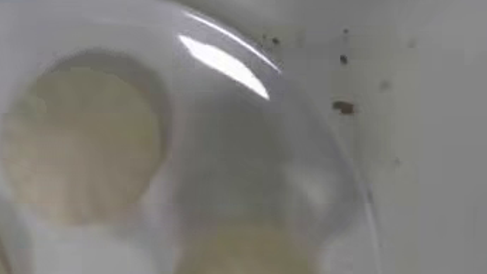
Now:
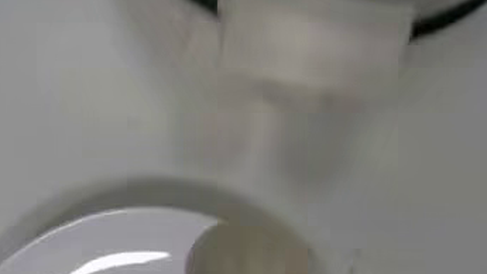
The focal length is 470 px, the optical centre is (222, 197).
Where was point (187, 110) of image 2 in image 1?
out of view
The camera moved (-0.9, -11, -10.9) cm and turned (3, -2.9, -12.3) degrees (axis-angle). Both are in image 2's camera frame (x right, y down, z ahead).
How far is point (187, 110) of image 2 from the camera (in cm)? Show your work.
Same point in image 1: out of view, so can't triangulate
Estimated depth ≈ 37.8 cm
